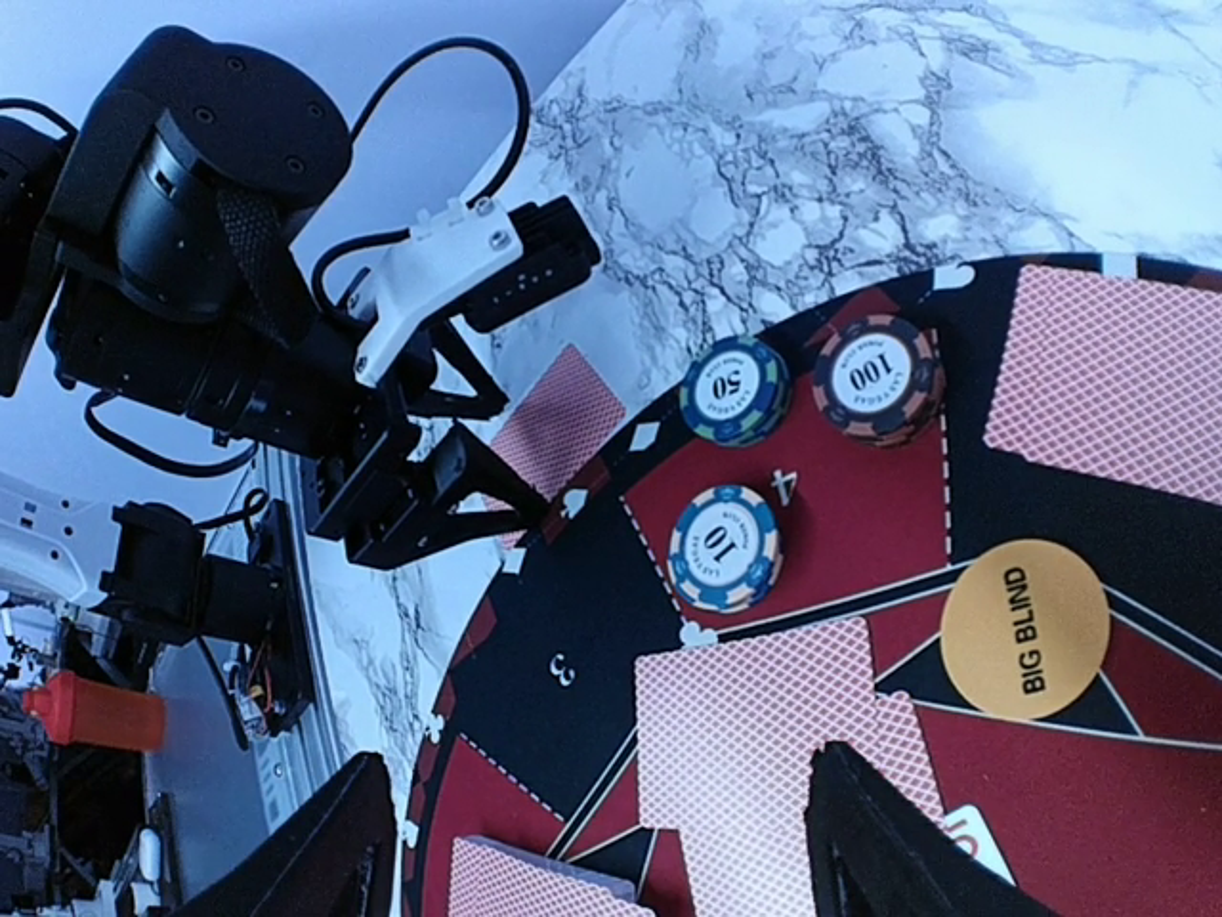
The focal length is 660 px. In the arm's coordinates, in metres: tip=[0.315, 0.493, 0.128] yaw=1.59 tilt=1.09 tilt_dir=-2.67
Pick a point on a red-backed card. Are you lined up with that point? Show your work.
Red-backed card: at (1110, 383)
Spot straight below the gripper: (848, 759)
Offset right in the image ≈ 0.102 m
Offset up in the image ≈ 0.088 m
Image right, in the arm's axes = (cos(yaw), sin(yaw)) = (cos(1.59), sin(1.59)) = (-0.019, 1.000)
Image up, in the arm's axes = (-sin(yaw), cos(yaw)) = (-1.000, -0.019)
Move = offset right * image right + offset up * image up = 0.102 * (-0.019, 1.000) + 0.088 * (-1.000, -0.019) = (-0.090, 0.100) m
Goal = tip + move = (0.315, 0.493) + (-0.090, 0.100) = (0.225, 0.593) m
Length of the move = sqrt((-0.090)^2 + 0.100^2) = 0.135 m
Lined up (within 0.02 m)? 0.135 >= 0.02, so no
